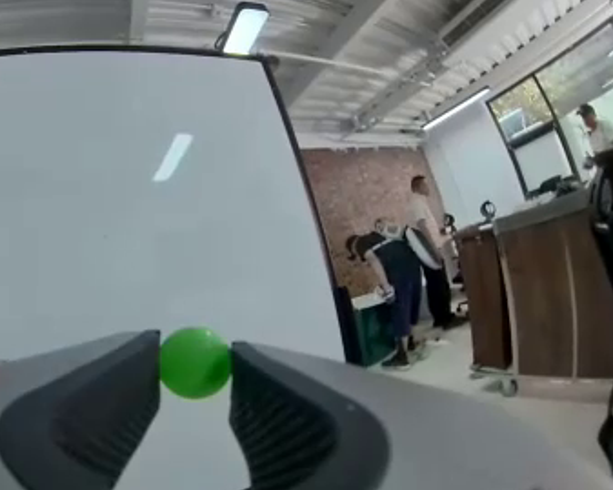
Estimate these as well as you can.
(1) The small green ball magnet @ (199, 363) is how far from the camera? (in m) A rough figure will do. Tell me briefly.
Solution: About 0.1 m.
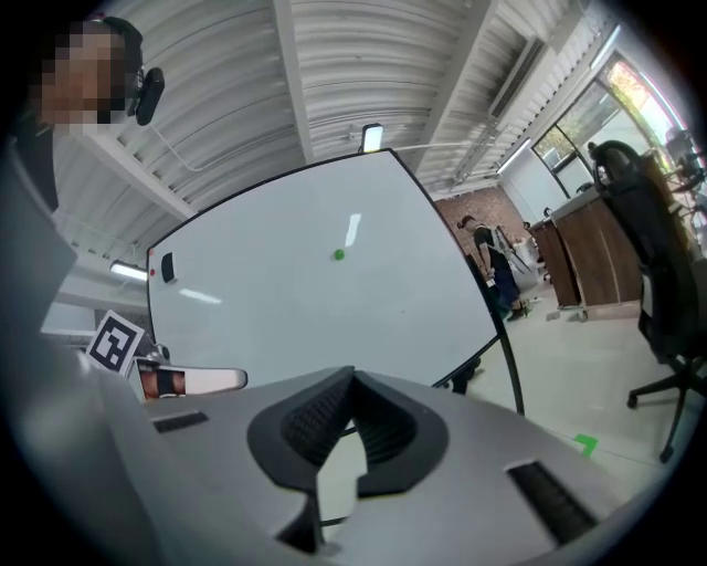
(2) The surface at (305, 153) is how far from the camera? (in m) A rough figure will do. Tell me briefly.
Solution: About 1.4 m.
